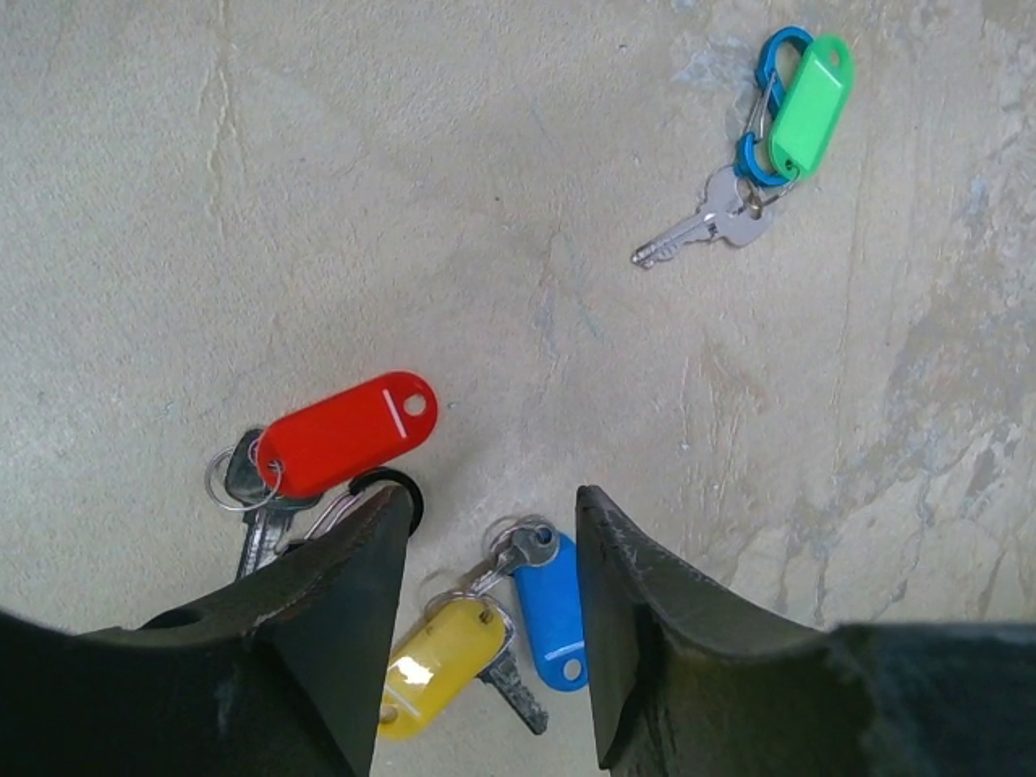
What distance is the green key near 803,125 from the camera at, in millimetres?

roughly 200 mm

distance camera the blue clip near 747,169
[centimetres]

roughly 20.1 cm

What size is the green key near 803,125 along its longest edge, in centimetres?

roughly 4.9 cm

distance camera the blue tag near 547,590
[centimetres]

roughly 18.9 cm

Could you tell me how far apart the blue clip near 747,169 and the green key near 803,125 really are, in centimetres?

roughly 2.2 cm

